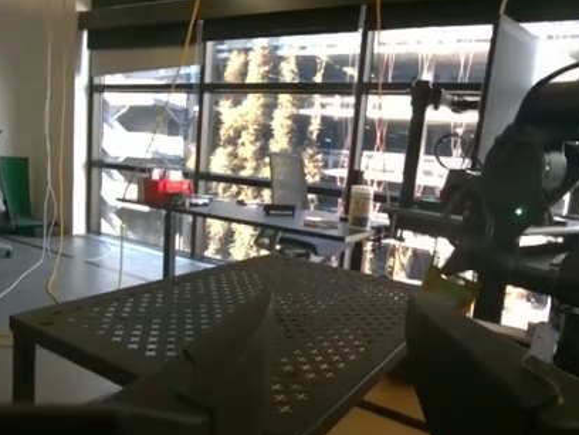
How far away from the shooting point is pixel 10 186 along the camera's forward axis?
176.32 inches

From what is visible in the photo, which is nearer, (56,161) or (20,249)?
(20,249)

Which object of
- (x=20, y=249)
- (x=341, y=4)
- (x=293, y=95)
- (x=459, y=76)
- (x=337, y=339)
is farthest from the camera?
(x=20, y=249)

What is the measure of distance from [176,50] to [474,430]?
449.1 cm

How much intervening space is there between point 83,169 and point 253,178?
2.00 metres

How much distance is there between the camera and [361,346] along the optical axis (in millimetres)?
311

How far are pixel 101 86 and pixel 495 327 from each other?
4.75m

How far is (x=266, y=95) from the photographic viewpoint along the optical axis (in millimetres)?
3762

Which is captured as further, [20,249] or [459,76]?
[20,249]

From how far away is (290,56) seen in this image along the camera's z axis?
11.907 feet

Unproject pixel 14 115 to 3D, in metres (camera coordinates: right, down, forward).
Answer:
(-2.615, -0.964, 4.425)

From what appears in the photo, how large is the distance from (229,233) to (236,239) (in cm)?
8.4

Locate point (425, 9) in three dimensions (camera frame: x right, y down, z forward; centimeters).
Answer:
(90.3, -138.1, 307.8)

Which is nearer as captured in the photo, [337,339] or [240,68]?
[337,339]

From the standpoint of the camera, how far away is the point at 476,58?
2955 mm

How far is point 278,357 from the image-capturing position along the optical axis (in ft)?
0.92

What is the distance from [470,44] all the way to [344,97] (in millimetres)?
919

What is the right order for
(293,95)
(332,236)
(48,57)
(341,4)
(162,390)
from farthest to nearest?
(48,57) > (293,95) > (341,4) > (332,236) > (162,390)

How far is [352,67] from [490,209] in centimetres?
306.8

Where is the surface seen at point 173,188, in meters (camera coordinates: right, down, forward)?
(-0.677, -0.169, 2.715)

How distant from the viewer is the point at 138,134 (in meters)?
4.46

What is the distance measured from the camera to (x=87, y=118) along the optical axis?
474.6 centimetres

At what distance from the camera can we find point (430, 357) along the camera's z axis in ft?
0.29
